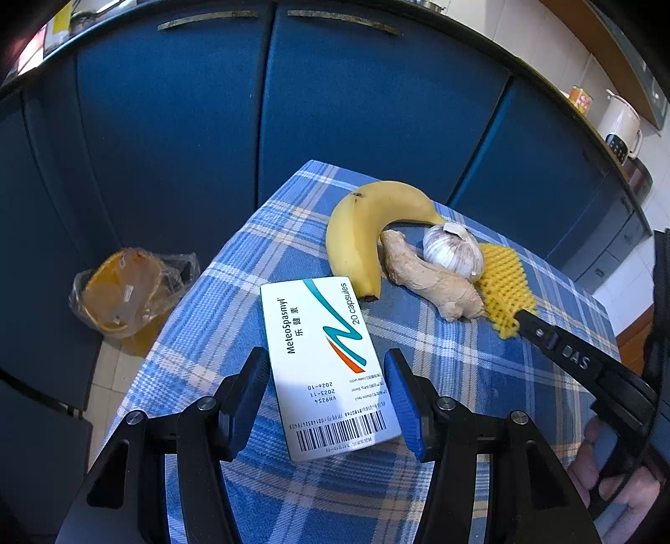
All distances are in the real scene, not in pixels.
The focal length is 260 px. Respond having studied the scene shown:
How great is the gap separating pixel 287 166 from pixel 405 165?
0.206 m

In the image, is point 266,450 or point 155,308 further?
point 155,308

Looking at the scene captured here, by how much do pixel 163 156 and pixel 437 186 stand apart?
0.516m

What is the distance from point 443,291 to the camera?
0.163m

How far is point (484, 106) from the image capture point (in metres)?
0.298

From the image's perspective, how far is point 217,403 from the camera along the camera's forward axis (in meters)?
0.074

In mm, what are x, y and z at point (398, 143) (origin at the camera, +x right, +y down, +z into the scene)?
(116, -237, 374)

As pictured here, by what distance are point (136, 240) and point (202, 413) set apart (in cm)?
62.7

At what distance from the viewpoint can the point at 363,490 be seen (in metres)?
0.097

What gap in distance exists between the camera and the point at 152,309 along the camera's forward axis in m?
0.458

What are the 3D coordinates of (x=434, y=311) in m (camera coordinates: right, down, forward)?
(0.074, 0.019, 0.172)

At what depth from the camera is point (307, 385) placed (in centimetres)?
10.3

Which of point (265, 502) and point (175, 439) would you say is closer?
point (175, 439)

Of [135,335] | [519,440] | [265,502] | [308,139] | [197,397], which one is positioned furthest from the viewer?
[135,335]

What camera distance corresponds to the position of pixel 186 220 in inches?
18.51

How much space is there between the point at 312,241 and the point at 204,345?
0.354ft

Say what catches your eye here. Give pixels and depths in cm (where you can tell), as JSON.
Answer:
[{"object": "garlic bulb", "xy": [452, 251], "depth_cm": 17.5}, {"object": "banana", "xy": [360, 234], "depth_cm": 16.1}, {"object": "clear bag", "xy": [126, 289]}, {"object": "blue plaid tablecloth", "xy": [235, 293], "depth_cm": 15.2}, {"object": "white medicine box", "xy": [325, 364], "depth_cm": 11.0}, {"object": "ginger root", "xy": [431, 280], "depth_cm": 16.6}]

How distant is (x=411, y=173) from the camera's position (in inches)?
16.56
